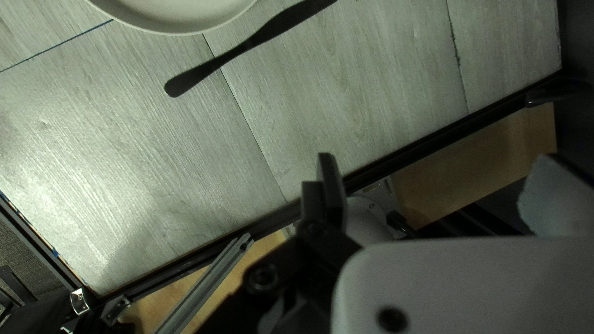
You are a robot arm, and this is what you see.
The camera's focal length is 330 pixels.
I need the depth offset of pixel (295, 146) relative to pixel (572, 273), please.
Answer: 15.6 inches
I need the depth offset of pixel (140, 111) relative to pixel (575, 258), please.
Answer: 13.0 inches
I need the depth offset of pixel (27, 269) relative to pixel (245, 220), please.
Answer: 36.6 inches
